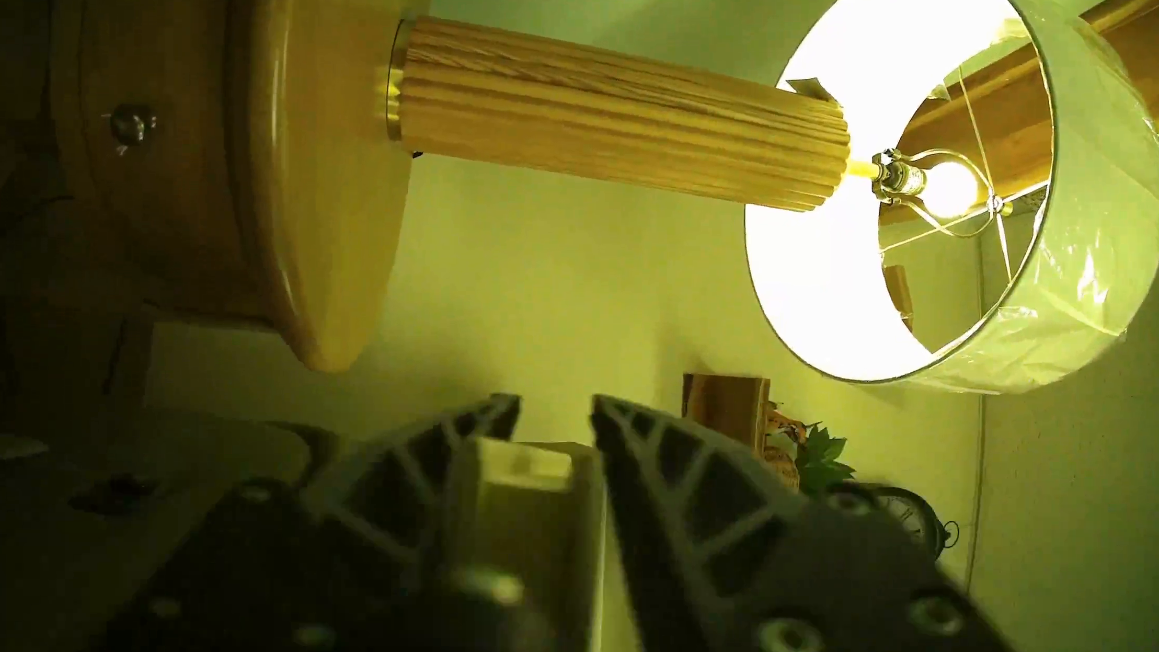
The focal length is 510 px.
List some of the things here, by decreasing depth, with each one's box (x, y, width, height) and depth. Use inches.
1. black round clock: [867, 485, 90, 73], 53.4 in
2. brown wooden box: [681, 373, 89, 84], 46.6 in
3. green potted plant: [795, 422, 60, 75], 46.0 in

